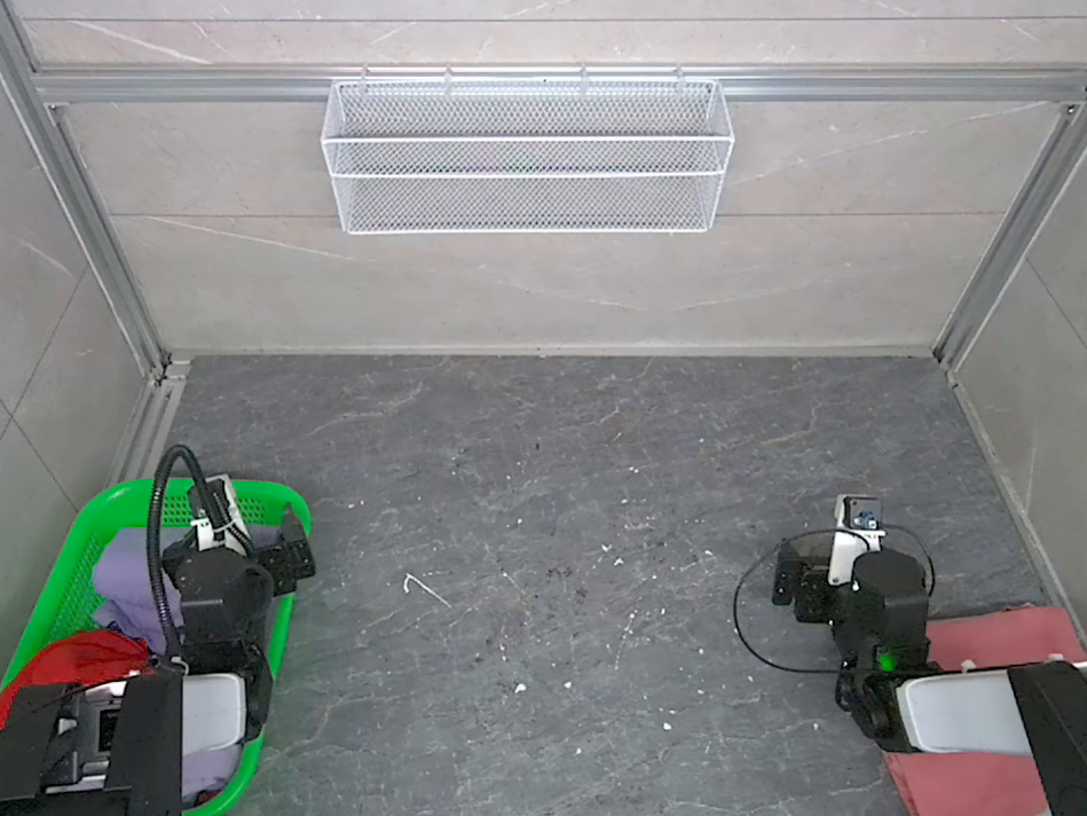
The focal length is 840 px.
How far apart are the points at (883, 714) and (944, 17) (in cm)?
72.4
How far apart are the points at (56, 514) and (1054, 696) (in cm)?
100.6
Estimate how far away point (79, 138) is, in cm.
100.8
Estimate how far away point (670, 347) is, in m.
1.27
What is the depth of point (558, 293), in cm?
118.8
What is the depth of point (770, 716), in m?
0.90
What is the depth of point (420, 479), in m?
1.09
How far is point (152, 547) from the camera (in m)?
0.67
